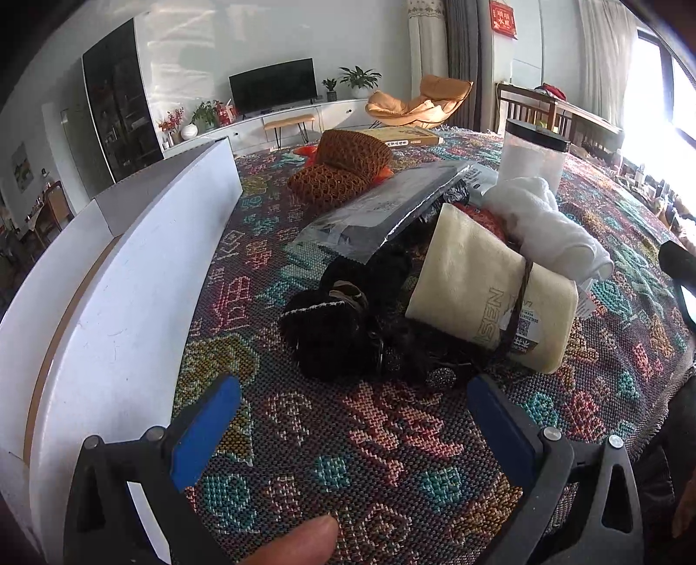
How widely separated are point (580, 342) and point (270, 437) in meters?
0.24

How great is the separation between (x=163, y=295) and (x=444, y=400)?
0.703 feet

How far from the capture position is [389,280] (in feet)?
0.61

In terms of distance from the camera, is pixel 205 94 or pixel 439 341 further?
pixel 205 94

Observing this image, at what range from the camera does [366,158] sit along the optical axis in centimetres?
26.1

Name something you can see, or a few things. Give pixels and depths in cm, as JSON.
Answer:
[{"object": "patterned tablecloth", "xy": [370, 456], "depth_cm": 13.2}, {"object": "white open box", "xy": [122, 278], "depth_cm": 12.2}, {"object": "grey plastic package", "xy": [383, 209], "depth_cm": 22.1}, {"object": "rolled white towel", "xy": [553, 226], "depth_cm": 16.8}, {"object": "flat yellow box", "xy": [405, 136], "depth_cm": 49.1}, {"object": "cream pouch", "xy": [492, 296], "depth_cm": 14.3}]

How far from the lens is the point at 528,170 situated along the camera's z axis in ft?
0.76

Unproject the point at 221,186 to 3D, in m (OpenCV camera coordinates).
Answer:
(-0.175, -0.150, 0.305)

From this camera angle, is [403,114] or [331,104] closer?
[403,114]

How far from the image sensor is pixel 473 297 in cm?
14.5

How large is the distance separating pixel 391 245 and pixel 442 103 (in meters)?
2.37

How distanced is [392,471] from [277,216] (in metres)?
0.30

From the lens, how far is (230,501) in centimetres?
11.2

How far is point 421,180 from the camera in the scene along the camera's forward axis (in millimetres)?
254

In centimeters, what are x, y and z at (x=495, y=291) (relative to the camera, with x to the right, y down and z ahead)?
(8.5, -0.4, 14.3)

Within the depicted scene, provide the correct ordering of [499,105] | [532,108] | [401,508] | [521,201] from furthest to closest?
[499,105] → [532,108] → [521,201] → [401,508]

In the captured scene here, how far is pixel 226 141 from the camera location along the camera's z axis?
0.32 metres

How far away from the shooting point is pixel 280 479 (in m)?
0.12
